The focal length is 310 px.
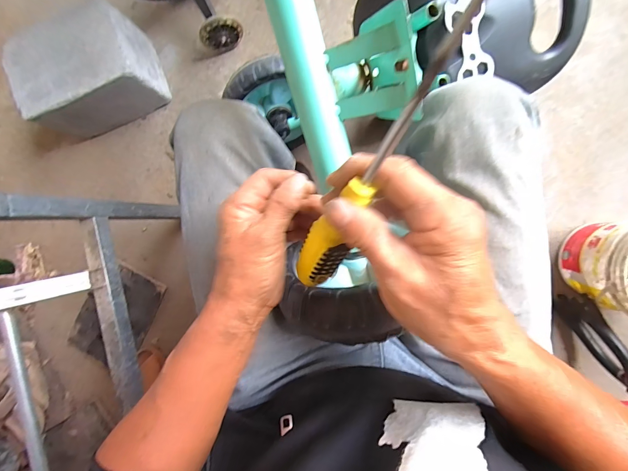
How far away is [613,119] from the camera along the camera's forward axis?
2.375ft

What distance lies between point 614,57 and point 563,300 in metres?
0.58

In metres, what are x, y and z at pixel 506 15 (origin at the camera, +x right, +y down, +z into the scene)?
(0.232, -0.266, 0.368)

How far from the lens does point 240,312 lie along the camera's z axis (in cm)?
23.6

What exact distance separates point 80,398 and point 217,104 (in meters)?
0.97

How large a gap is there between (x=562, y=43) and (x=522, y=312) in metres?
0.36

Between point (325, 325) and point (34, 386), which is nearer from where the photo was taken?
point (325, 325)

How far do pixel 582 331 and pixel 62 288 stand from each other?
1.02 metres

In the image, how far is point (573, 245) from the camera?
0.70 meters

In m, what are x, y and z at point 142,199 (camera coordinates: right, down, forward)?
(-0.483, -0.103, 0.853)

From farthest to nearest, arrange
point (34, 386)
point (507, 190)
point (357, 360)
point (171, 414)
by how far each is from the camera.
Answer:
1. point (34, 386)
2. point (357, 360)
3. point (507, 190)
4. point (171, 414)

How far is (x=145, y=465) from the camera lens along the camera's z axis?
245 millimetres

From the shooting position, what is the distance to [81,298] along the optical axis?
0.87 m

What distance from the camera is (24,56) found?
648 mm

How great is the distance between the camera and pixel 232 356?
0.25 m

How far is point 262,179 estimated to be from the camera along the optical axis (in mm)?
253

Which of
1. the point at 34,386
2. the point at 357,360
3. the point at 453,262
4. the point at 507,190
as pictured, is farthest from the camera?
the point at 34,386

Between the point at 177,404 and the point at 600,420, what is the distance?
0.962ft

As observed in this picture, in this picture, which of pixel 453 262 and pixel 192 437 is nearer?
pixel 453 262

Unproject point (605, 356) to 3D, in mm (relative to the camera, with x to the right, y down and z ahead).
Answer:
(624, 257, 688)

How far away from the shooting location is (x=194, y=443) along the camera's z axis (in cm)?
26.4

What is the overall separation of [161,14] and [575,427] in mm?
1099
